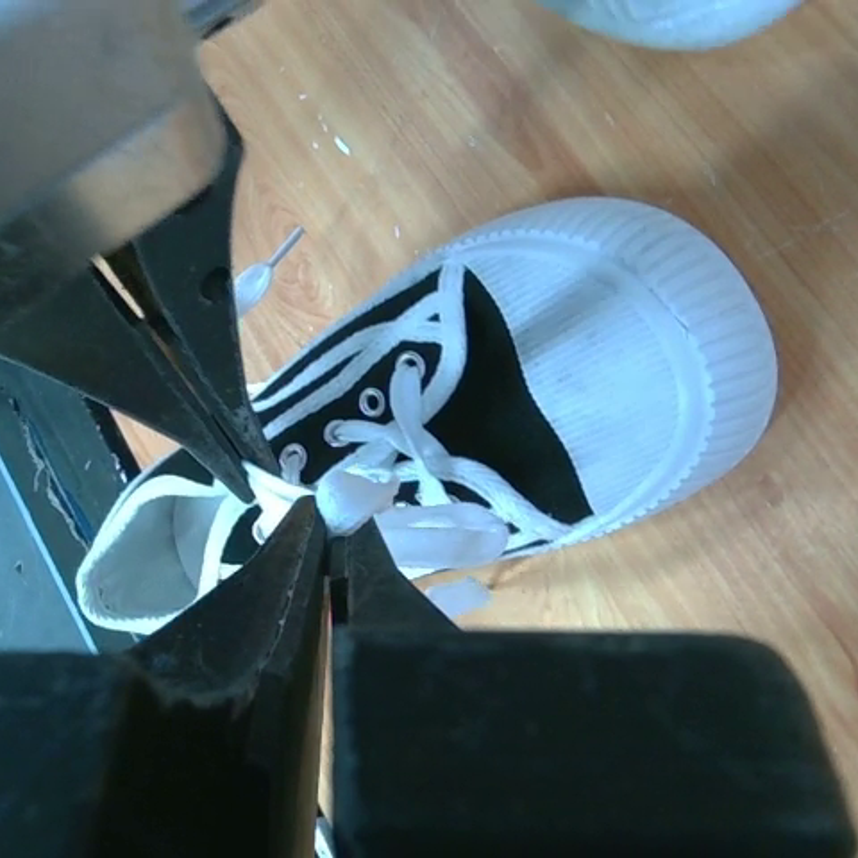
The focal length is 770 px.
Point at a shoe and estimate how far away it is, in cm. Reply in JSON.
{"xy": [537, 392], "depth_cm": 19.4}
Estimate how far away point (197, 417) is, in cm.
17.0
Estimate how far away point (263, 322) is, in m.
0.318
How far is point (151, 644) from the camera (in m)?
0.082
